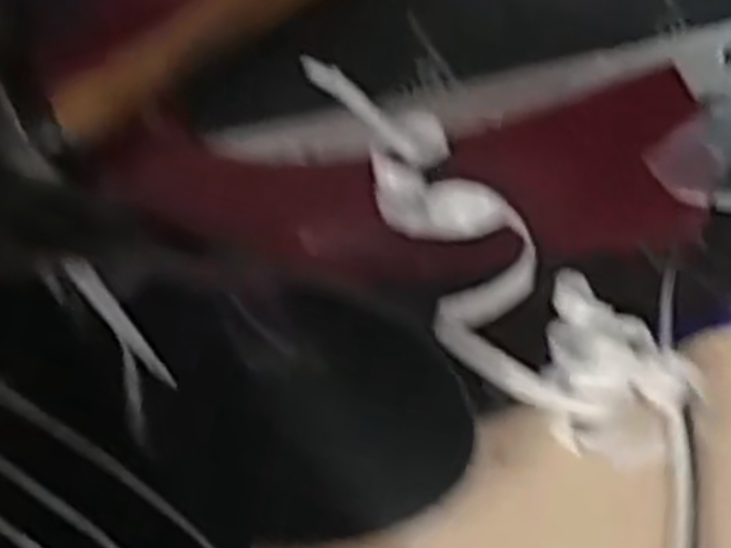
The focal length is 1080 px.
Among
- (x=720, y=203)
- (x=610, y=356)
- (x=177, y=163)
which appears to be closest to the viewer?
(x=610, y=356)

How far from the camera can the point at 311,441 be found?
1.148ft

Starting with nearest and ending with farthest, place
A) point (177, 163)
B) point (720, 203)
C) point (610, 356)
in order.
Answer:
point (610, 356) → point (720, 203) → point (177, 163)

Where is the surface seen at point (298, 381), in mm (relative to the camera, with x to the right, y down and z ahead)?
(-22, 36, 356)

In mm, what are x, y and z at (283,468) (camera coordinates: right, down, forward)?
(-26, 63, 351)

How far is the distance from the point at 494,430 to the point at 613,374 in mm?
48

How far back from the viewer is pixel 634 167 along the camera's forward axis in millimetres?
399

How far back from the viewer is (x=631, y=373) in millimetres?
321

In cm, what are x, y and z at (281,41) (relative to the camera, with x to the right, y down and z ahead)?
(-3.2, -9.1, 43.1)

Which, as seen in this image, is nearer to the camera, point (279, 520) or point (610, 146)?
point (279, 520)

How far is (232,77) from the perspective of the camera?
433mm

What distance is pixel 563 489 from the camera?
341 millimetres

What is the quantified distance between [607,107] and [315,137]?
0.11 m

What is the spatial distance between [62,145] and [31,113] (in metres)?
0.02

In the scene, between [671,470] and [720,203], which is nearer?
[671,470]

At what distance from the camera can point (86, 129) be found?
0.41 metres

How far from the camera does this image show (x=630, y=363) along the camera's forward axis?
321 millimetres

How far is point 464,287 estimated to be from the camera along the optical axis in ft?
1.25

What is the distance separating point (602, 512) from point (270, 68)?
215 mm

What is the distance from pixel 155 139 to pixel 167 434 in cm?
12.5

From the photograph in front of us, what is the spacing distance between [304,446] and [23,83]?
0.663 ft

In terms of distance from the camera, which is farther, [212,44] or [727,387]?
[212,44]

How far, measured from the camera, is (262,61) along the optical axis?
433 mm
